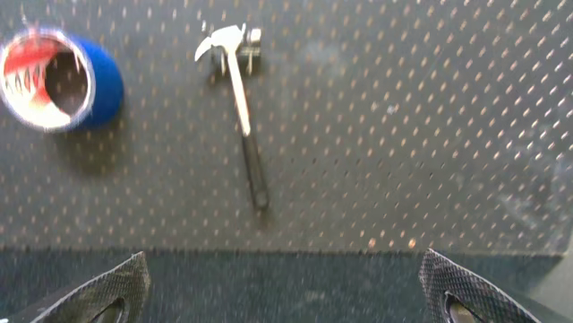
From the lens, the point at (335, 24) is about 302mm away.
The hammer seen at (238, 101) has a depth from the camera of 312mm.
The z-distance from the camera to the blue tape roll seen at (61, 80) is 315mm.
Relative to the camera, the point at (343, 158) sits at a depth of 338mm.
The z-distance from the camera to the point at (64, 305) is 65mm.
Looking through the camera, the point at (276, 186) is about 346mm away.
